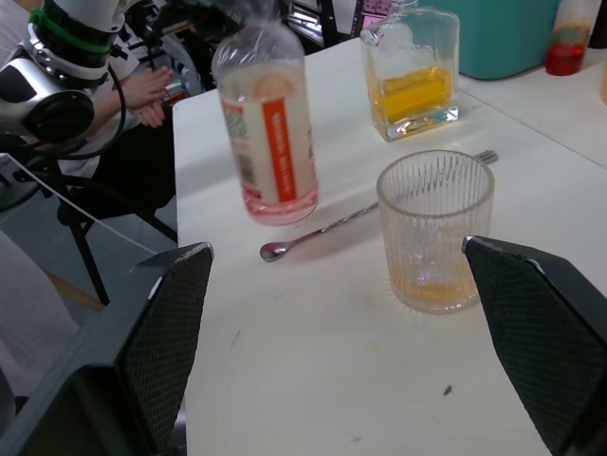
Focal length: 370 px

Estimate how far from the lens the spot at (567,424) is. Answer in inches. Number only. 2.6
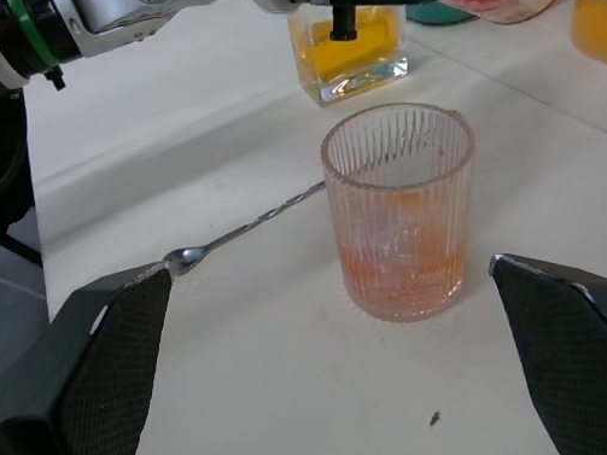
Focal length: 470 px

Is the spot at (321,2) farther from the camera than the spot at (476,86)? no
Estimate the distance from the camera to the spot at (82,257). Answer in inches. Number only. 13.3
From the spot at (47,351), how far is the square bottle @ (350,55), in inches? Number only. 15.5
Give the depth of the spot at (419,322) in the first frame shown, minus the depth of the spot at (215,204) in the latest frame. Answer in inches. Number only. -3.7
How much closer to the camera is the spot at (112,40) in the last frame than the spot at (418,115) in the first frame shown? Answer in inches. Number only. 5.5
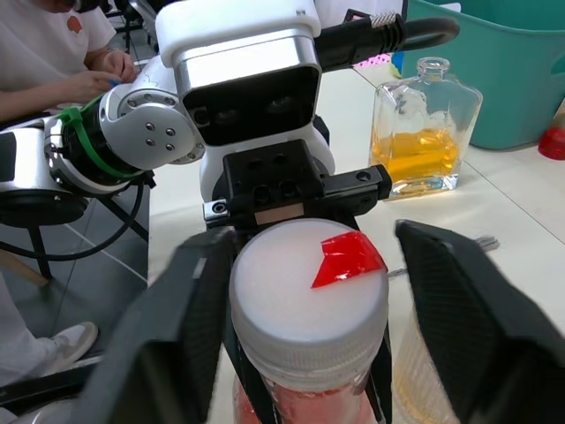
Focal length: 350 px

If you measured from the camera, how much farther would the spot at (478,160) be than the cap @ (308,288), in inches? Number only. 14.3
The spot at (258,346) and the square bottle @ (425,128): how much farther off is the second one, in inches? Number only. 10.7
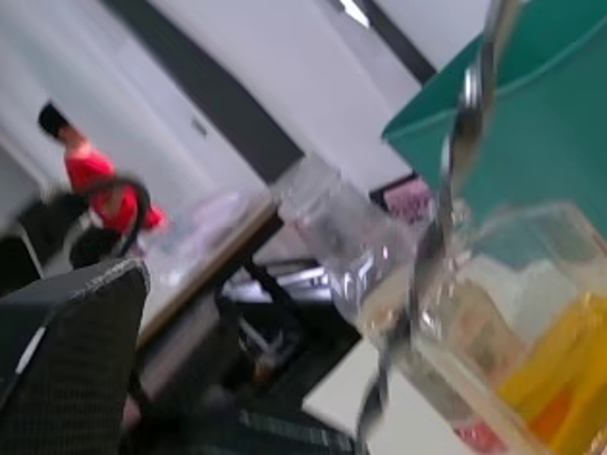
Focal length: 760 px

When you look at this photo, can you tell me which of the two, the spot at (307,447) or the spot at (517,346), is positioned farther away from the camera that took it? spot at (517,346)
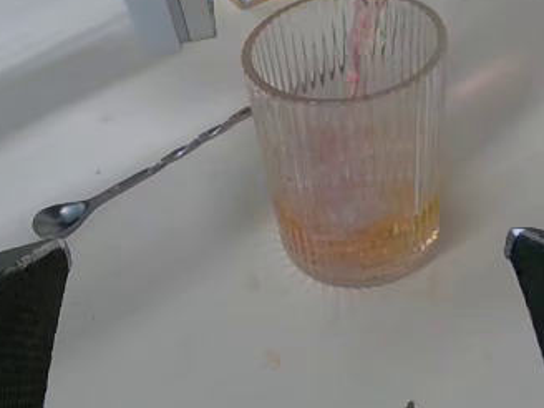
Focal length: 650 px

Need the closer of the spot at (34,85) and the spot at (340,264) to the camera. spot at (340,264)
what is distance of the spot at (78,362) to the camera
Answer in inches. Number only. 10.2
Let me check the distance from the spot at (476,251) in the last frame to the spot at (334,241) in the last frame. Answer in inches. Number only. 2.5
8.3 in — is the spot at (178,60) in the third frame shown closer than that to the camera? yes
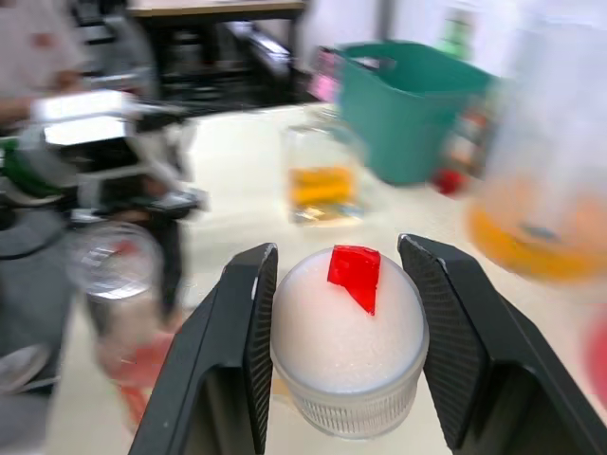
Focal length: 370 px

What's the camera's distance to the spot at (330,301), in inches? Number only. 3.3
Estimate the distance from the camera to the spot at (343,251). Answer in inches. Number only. 3.4
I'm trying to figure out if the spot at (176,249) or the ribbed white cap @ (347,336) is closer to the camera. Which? ribbed white cap @ (347,336)
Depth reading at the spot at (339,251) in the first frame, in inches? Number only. 13.0
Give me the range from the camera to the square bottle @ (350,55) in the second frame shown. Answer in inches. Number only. 16.2
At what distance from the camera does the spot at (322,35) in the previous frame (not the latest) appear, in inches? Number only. 9.8
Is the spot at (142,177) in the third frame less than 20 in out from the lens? yes
